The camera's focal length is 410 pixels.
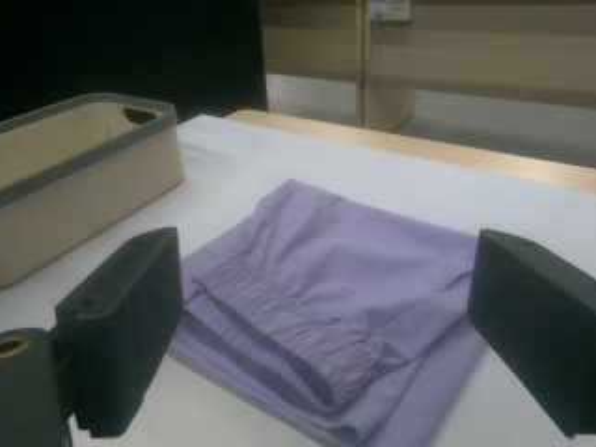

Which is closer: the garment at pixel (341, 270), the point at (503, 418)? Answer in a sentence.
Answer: The closer one is the point at (503, 418).
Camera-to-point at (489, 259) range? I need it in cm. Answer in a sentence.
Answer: The depth is 8.7 cm.
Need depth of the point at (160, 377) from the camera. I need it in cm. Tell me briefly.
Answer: Estimated at 27.1 cm.
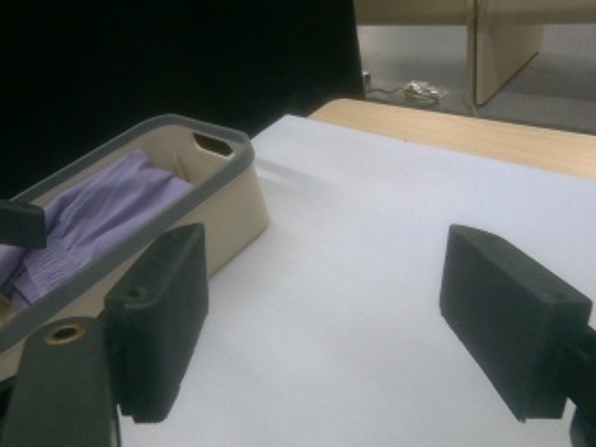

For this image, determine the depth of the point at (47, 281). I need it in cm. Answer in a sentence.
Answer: The camera is 37.3 cm from the point at (47, 281).
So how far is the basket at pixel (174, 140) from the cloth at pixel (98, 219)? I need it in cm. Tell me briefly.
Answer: Best guess: 12.5 cm.
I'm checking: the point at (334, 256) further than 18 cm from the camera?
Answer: yep
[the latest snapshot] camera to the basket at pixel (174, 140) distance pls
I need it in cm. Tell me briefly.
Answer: Roughly 47.1 cm.
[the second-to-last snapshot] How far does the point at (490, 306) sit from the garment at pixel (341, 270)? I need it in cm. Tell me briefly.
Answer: Roughly 23.1 cm in a straight line.
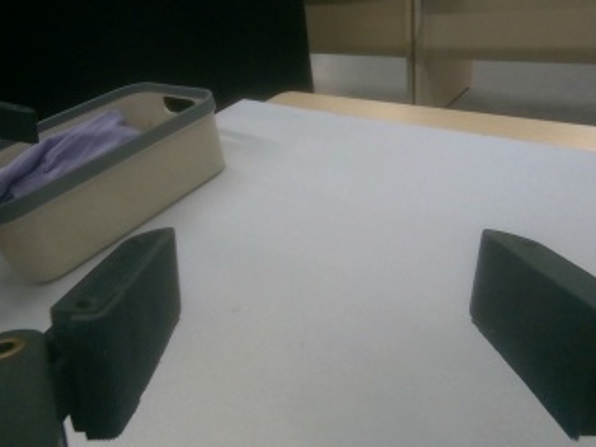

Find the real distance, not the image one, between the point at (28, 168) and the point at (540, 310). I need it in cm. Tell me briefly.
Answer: Just about 53.2 cm.
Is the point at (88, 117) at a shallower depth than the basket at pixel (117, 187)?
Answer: nope
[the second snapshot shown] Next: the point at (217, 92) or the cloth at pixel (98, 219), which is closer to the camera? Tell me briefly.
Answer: Looks like the cloth at pixel (98, 219).
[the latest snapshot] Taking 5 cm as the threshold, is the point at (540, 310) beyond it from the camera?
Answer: yep
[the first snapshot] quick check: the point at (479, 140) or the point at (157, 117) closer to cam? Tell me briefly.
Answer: Going with the point at (157, 117).
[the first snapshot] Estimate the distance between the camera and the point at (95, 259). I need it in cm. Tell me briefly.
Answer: Maybe 38.5 cm.
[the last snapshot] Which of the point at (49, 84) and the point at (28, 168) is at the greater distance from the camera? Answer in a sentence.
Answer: The point at (49, 84) is more distant.
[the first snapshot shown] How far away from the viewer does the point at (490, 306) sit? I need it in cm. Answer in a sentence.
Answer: It's roughly 8.8 cm from the lens.
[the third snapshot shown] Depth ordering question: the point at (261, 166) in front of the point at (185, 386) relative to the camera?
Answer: nope
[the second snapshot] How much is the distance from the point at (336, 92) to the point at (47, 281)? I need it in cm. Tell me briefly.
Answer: Around 125.1 cm.
